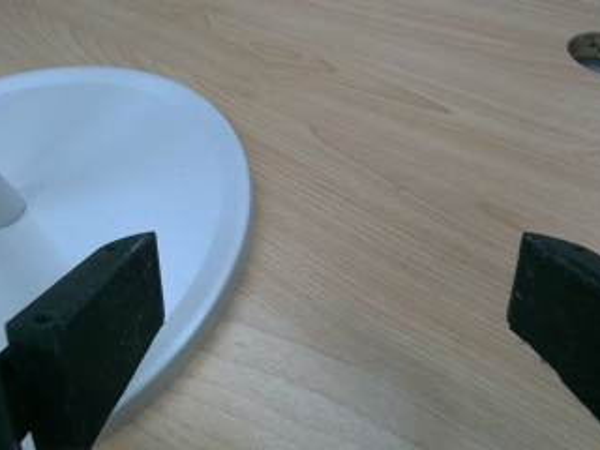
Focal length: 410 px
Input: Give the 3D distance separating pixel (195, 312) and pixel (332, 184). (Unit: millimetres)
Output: 85 mm
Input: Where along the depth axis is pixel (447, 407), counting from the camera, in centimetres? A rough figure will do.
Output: 13 cm
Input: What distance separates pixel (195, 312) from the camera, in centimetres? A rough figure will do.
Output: 14 cm
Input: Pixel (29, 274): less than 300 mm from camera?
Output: Yes
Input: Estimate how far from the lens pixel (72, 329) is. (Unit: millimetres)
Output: 62 mm
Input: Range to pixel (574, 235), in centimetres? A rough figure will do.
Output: 17 cm
